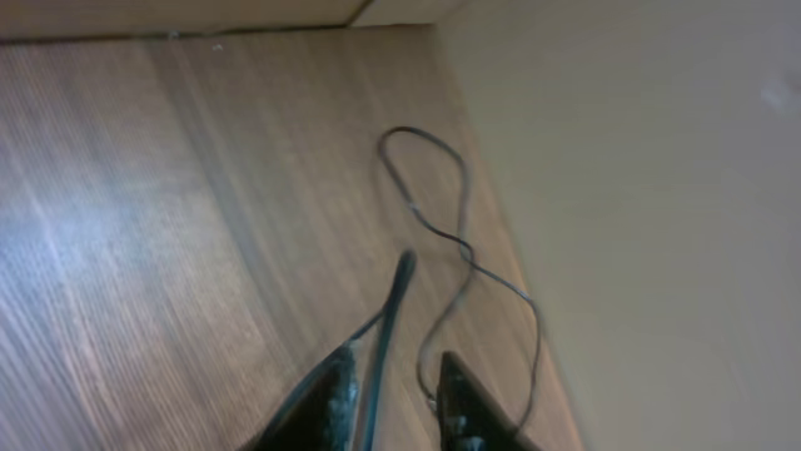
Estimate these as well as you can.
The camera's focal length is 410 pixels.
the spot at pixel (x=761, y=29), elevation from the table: 24.2 centimetres
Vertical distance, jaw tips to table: 21.3 centimetres
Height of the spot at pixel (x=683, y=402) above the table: 12.2 centimetres
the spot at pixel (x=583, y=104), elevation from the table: 12.5 centimetres
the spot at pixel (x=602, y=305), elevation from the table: 7.8 centimetres
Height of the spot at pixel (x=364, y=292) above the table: 0.0 centimetres
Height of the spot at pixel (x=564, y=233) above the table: 6.6 centimetres
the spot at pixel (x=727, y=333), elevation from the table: 17.2 centimetres
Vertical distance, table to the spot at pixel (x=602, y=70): 14.8 centimetres
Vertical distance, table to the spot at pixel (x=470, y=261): 0.0 centimetres
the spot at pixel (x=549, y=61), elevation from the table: 11.0 centimetres
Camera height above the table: 29.5 centimetres
